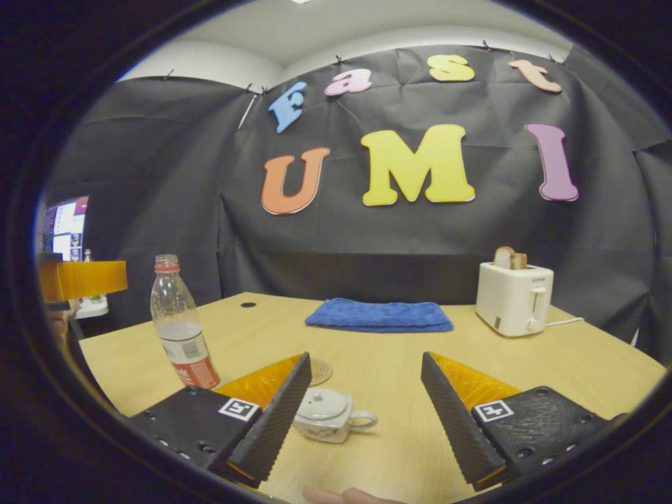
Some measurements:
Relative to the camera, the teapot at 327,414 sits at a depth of 6.5 inches.
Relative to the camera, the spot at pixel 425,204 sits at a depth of 26.3 inches.
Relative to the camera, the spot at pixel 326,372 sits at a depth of 13.4 inches.
